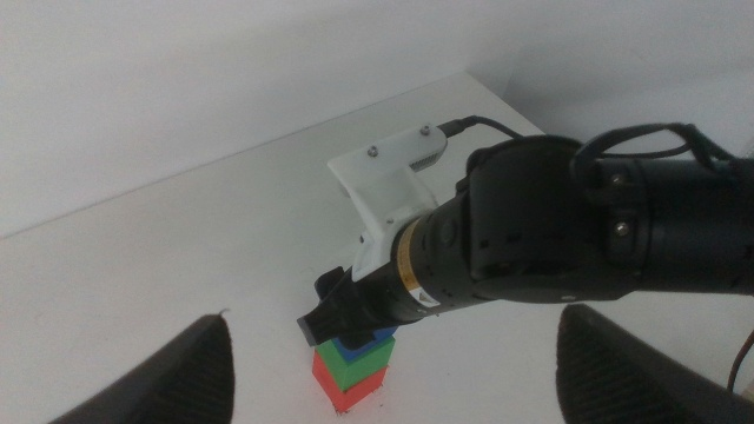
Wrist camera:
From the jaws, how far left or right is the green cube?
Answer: 2.4 centimeters to the left
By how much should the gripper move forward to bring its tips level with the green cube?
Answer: 25.6 centimeters
